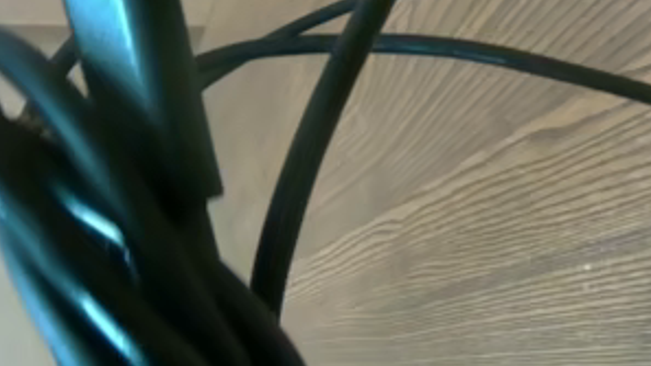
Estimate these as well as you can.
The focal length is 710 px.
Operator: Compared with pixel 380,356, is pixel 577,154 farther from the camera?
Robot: Nope.
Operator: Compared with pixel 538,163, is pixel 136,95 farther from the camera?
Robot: Nope.
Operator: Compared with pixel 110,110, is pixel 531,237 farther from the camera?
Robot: Yep.
